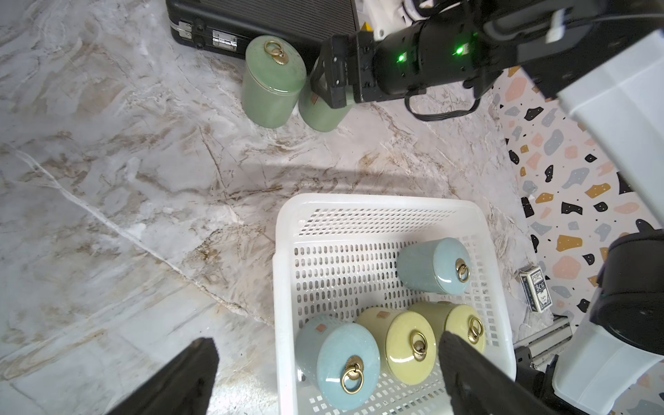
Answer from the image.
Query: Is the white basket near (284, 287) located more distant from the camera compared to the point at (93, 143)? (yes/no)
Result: no
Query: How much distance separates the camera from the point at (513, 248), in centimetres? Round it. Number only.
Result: 58
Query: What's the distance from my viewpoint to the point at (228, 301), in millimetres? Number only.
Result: 297
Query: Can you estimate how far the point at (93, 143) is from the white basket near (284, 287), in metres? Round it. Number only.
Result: 0.28
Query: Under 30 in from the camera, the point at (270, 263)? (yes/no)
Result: yes
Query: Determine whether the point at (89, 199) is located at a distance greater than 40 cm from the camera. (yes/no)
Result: no
